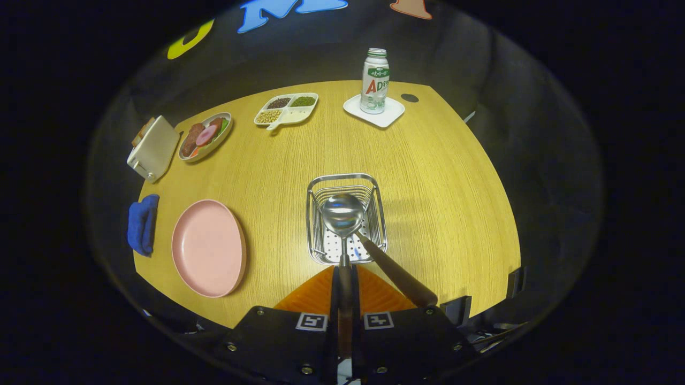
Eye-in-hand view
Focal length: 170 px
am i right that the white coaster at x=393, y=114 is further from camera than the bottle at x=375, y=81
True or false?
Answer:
True
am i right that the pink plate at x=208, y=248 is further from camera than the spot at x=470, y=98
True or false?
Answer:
False
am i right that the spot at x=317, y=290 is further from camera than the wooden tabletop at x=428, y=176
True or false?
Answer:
False
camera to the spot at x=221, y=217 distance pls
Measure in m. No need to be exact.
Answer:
0.24 metres
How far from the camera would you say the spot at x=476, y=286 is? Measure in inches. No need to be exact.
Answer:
7 inches
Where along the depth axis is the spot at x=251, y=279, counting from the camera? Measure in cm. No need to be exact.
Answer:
20 centimetres
